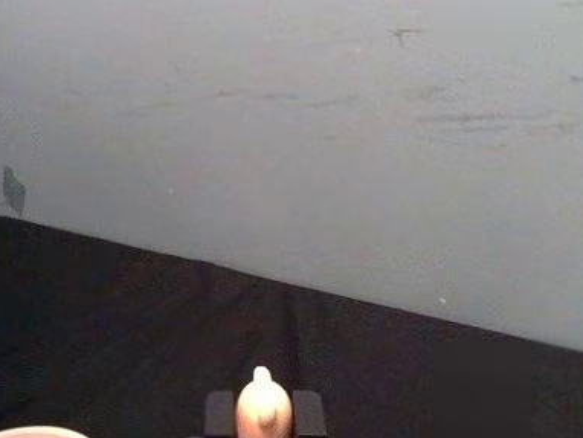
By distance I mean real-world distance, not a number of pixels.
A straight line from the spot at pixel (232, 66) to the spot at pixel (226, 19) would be 4 centimetres long.
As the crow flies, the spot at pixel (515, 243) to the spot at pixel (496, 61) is 12 centimetres.
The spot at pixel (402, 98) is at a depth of 43 centimetres.
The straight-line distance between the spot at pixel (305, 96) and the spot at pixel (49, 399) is 31 centimetres.
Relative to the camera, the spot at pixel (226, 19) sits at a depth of 48 centimetres.
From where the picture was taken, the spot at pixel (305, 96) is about 47 centimetres away.
